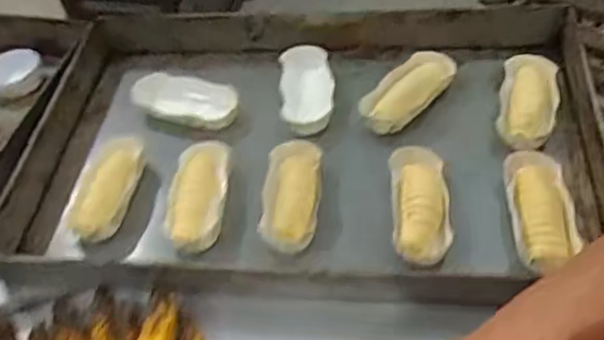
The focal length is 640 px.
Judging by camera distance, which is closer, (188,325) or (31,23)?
(188,325)

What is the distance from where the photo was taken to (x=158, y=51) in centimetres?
93.7

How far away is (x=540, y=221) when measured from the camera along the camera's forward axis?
0.65m

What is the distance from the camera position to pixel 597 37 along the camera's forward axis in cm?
157.1

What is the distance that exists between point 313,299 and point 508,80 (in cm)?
38.0

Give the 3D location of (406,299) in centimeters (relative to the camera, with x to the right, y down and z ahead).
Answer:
(10.3, 12.8, 63.3)

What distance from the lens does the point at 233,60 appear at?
0.90 m

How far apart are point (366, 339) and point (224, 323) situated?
14.4 cm

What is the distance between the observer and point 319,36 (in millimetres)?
870

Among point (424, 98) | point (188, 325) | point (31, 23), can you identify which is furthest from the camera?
point (31, 23)

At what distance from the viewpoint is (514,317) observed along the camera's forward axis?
42.1 centimetres

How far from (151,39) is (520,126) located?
539 millimetres

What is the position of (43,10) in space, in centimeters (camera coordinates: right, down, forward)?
(-88.4, -54.3, 215.3)

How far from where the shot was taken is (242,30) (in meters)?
0.89

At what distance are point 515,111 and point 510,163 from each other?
85 mm

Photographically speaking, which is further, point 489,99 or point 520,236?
point 489,99

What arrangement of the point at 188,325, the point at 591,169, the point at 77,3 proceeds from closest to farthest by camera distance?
the point at 188,325, the point at 591,169, the point at 77,3

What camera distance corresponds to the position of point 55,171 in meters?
0.79

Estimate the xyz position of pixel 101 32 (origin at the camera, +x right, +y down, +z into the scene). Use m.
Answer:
(-0.284, -0.194, 0.894)

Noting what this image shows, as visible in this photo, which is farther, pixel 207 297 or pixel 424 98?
pixel 424 98

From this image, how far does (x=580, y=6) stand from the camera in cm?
152.6

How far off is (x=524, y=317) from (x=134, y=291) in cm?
42.0

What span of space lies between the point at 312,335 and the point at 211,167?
0.777ft
